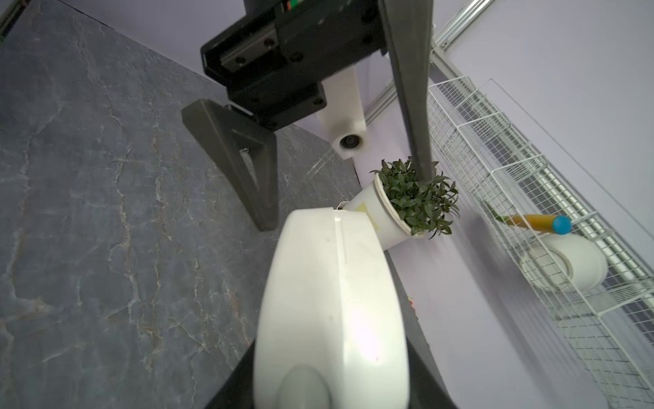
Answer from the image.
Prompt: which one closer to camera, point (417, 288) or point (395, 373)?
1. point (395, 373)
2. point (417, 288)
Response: 1. point (395, 373)

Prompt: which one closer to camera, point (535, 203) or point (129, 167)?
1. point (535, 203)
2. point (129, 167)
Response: 2. point (129, 167)

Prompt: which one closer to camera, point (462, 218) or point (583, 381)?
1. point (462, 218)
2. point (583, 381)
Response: 2. point (583, 381)

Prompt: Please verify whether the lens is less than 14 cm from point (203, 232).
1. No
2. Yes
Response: 1. No

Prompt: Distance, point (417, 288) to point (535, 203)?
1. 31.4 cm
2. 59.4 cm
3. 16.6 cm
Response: 1. 31.4 cm

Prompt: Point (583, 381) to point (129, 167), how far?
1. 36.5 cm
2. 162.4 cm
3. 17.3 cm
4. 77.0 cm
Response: 4. 77.0 cm

